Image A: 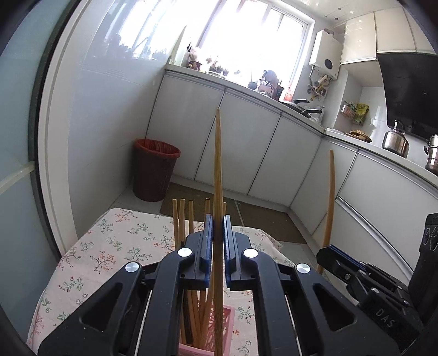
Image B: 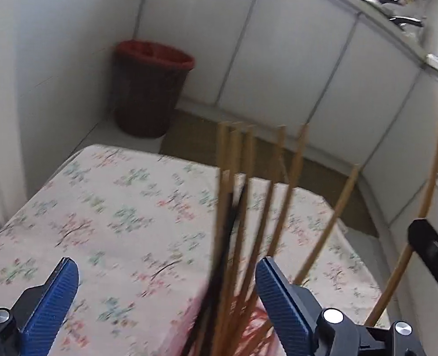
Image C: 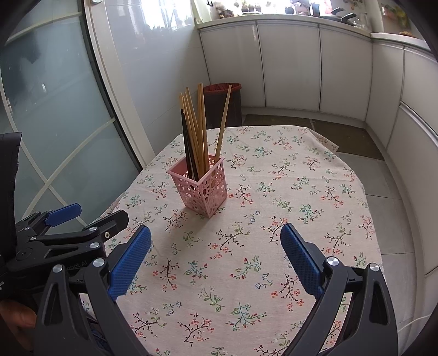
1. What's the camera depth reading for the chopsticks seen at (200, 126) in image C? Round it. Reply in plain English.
About 11 in from the camera.
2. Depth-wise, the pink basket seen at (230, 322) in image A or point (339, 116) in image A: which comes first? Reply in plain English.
The pink basket seen at (230, 322) in image A, by the look of it.
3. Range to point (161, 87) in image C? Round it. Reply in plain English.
Around 27 in.
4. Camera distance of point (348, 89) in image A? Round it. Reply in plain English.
Roughly 44 in.
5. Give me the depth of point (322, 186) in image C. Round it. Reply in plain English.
13 in from the camera.
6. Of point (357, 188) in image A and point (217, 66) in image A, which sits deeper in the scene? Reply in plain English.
Point (217, 66) in image A sits farther back.
